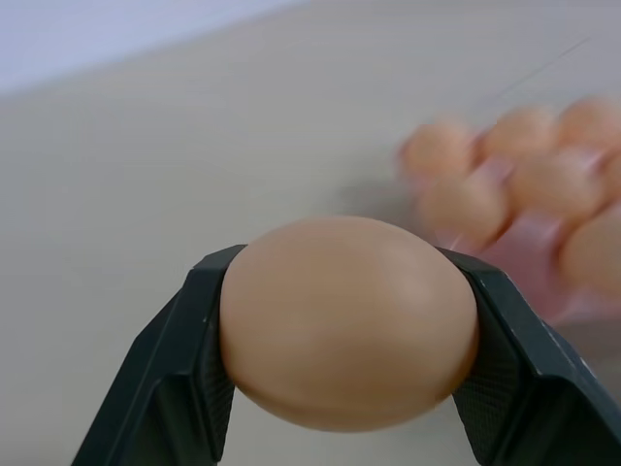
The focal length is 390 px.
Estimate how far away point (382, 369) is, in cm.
6.1
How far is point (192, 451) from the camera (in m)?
0.063
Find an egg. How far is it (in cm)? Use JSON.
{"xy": [347, 319], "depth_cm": 6.3}
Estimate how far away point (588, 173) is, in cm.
17.3
